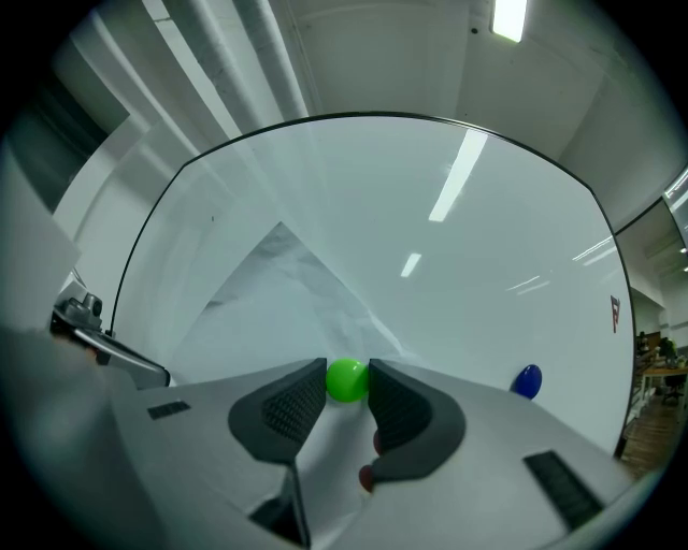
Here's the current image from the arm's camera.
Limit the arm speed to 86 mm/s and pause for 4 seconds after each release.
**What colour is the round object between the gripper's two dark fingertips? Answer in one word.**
Green

**Identify the one closer to the camera: the point at x=453, y=263 or the point at x=432, y=186.**
the point at x=453, y=263

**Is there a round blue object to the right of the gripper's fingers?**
Yes, there is.

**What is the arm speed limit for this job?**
The arm speed limit is 86 mm/s.

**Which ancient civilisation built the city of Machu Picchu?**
The Inca

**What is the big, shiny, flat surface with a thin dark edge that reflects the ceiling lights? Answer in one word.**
Whiteboard

**Find the depth of the point at x=438, y=262. I need it in mm.**
118 millimeters

